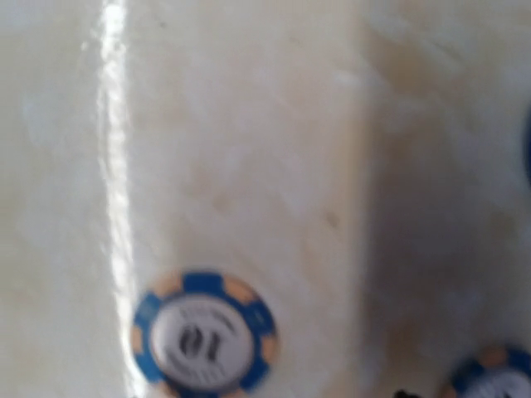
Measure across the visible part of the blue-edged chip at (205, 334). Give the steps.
True size: about 4.0 cm
Endpoints: (131, 334), (276, 334)
Size in pixels = 276 - 131 = 145 px
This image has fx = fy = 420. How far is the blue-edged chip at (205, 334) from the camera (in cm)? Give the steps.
Depth = focal length * true size / size in pixels = 420 * 4.0 / 145 = 11.6 cm
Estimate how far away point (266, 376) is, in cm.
11.4
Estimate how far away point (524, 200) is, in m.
0.11
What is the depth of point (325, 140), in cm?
10.5
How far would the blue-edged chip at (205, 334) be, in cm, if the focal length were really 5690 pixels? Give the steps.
Depth = focal length * true size / size in pixels = 5690 * 4.0 / 145 = 157.0 cm
